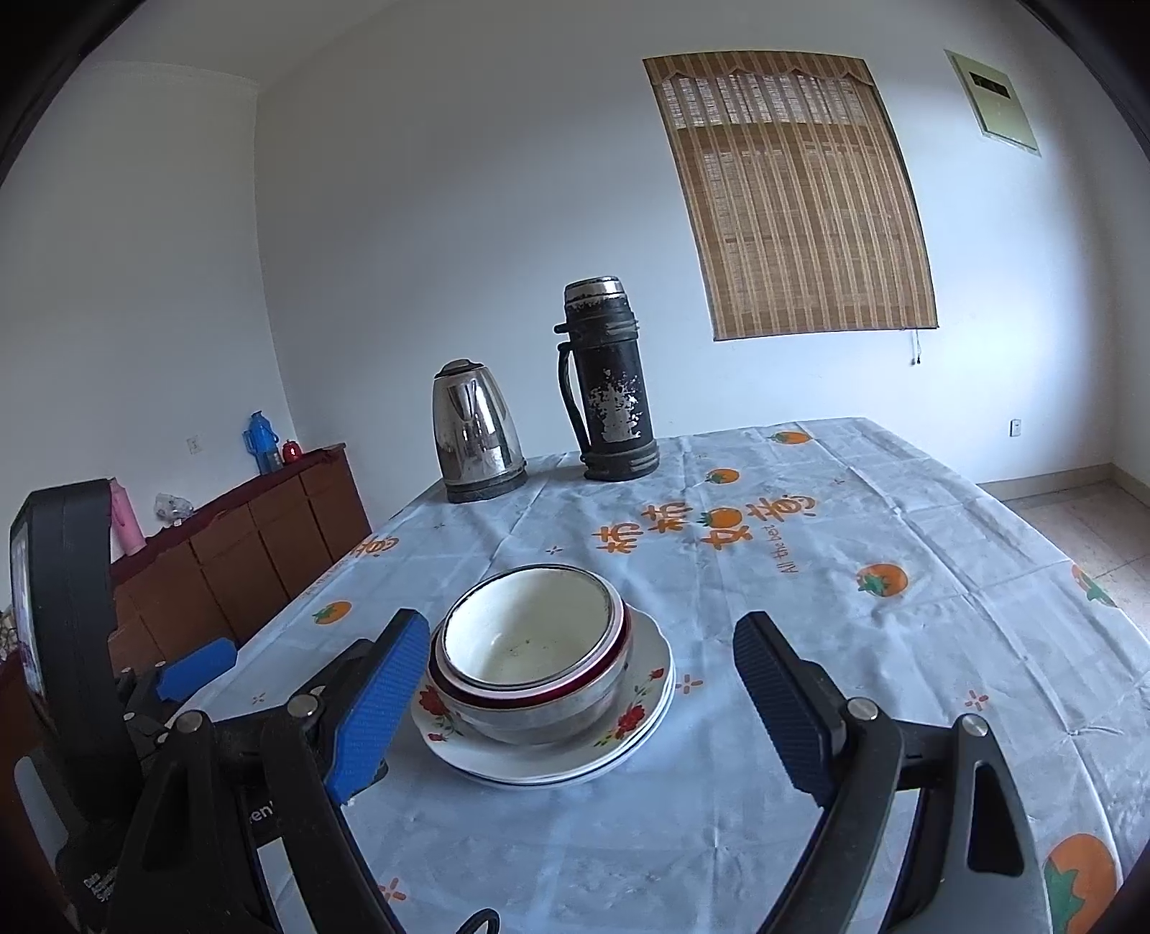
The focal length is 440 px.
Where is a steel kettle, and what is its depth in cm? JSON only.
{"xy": [474, 430], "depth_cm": 76.2}
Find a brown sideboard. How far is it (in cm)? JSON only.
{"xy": [251, 545], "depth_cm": 171.3}
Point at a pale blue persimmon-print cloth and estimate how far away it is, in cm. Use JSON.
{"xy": [826, 633], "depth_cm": 29.9}
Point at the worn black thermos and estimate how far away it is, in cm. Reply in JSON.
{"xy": [612, 380], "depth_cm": 67.6}
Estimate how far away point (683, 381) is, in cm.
191.5
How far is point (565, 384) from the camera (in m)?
0.735
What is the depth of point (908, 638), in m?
0.259
